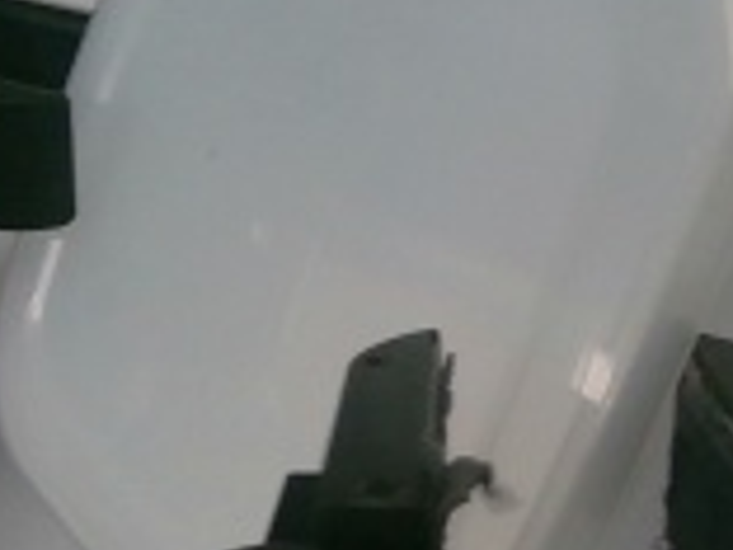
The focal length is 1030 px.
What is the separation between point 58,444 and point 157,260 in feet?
0.115

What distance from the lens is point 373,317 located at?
130 millimetres

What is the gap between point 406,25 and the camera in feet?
0.465

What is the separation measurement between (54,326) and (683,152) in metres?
0.122

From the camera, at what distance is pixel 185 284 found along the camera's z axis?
16.6cm

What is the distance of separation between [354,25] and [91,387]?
0.073 m

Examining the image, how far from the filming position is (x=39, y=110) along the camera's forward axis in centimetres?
16.8

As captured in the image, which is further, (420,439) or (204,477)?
(204,477)

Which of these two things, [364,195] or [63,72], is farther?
[63,72]

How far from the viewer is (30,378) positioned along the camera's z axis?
0.599 feet

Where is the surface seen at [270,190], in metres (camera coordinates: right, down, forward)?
(-0.014, -0.012, 0.158)

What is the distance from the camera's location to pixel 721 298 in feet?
0.319

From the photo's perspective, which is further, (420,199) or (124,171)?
(124,171)

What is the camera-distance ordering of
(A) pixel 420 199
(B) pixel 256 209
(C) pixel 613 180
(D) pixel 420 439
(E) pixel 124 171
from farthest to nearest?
(E) pixel 124 171 > (B) pixel 256 209 > (A) pixel 420 199 > (C) pixel 613 180 > (D) pixel 420 439

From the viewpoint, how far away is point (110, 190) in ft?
0.596

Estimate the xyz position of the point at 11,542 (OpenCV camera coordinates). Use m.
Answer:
(-0.084, 0.064, 0.248)

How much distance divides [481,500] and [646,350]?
0.022 metres

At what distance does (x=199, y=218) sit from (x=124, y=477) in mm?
42

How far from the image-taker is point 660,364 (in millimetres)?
94

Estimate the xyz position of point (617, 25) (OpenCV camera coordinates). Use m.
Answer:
(0.027, -0.026, 0.109)

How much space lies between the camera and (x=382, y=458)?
0.077 metres

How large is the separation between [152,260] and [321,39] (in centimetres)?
4.5

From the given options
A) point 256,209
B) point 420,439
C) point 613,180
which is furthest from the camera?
point 256,209
